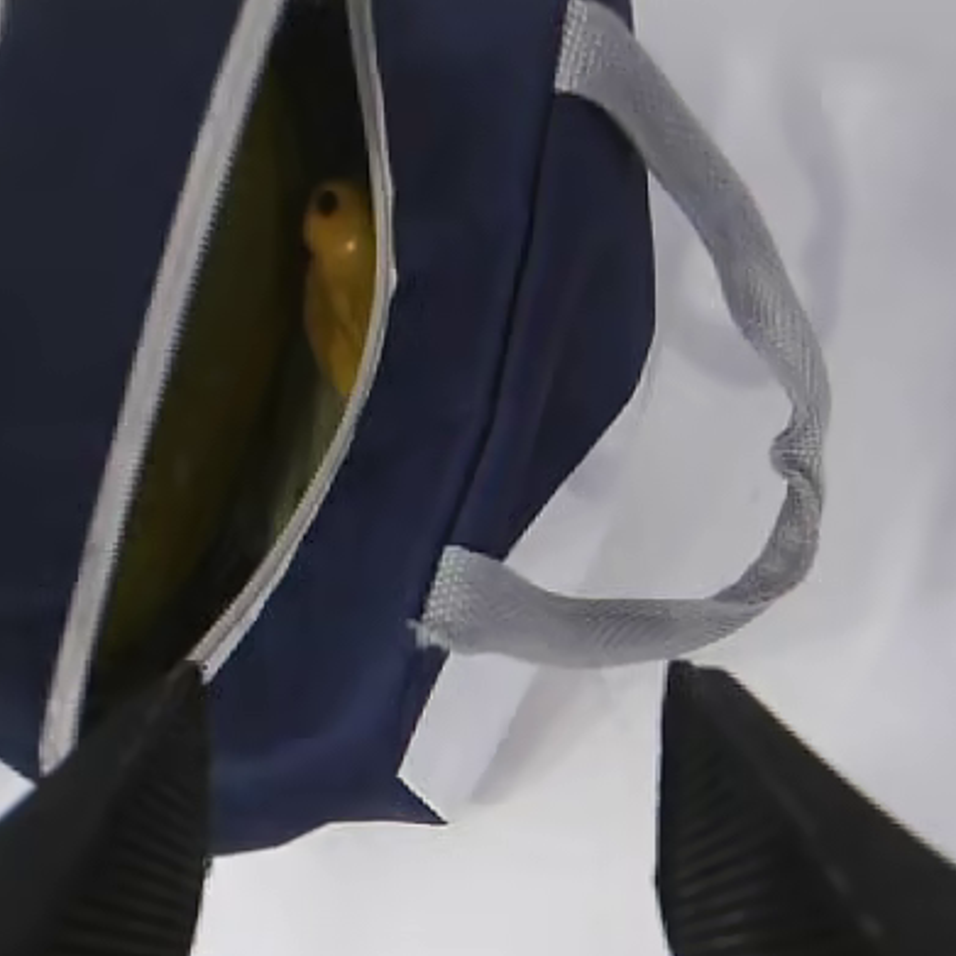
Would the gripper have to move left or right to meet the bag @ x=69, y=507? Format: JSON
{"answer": "left"}

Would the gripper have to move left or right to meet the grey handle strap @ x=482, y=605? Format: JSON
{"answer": "right"}

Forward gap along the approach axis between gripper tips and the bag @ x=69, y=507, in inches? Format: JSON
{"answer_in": 4.4}

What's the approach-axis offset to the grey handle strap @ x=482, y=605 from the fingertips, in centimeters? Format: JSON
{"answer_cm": 9.4}

